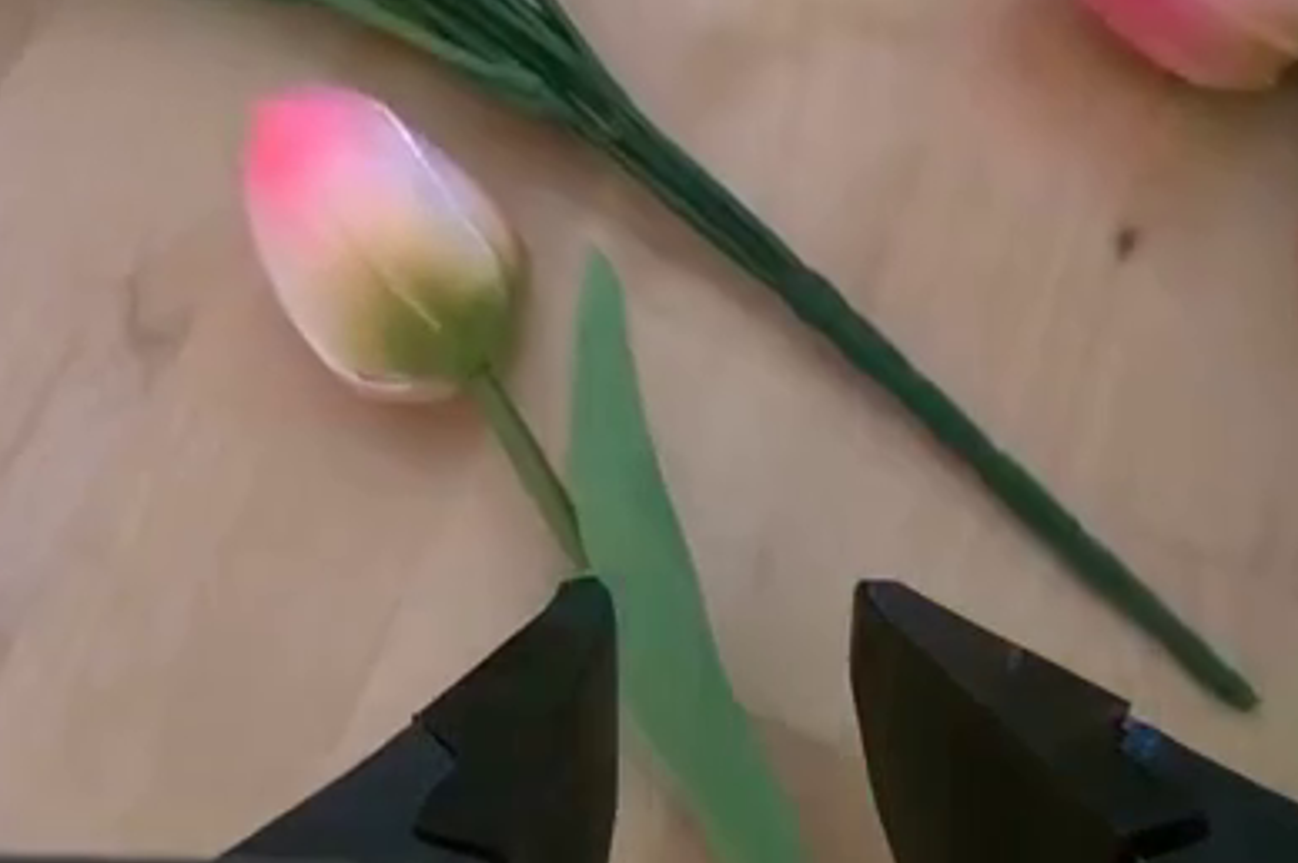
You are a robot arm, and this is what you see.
Which side of the image is free of the pink tulip at (383, 242), left or right?
Answer:
right
Taking image rows numbered from the top, is the row of the stem at (510, 429) minus the row of the pink tulip at (383, 242) positive or negative?
Answer:
positive
